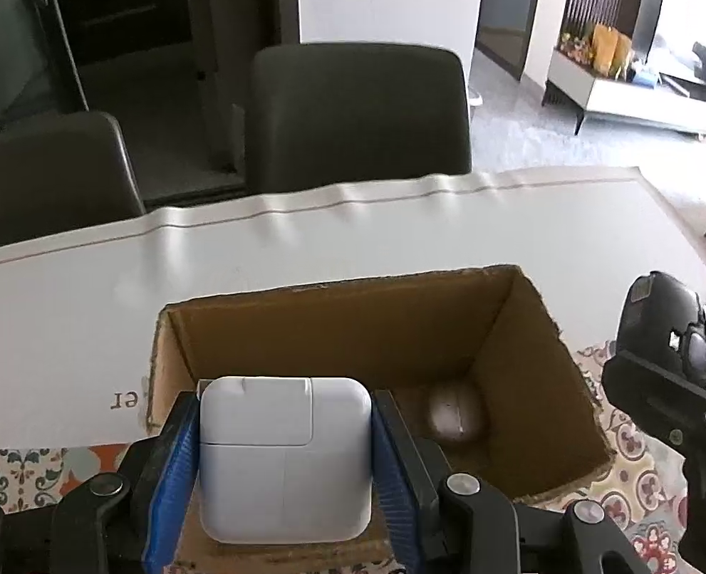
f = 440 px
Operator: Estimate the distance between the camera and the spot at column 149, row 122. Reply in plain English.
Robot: Roughly 198.4 centimeters from the viewpoint.
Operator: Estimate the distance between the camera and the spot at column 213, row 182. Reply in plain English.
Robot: Roughly 168.0 centimeters from the viewpoint.
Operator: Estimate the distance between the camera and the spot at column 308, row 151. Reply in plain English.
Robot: Roughly 68.1 centimeters from the viewpoint.
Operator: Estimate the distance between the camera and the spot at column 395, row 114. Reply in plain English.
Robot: Roughly 68.0 centimeters from the viewpoint.
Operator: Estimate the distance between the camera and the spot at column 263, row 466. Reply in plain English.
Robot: Roughly 9.7 centimeters from the viewpoint.
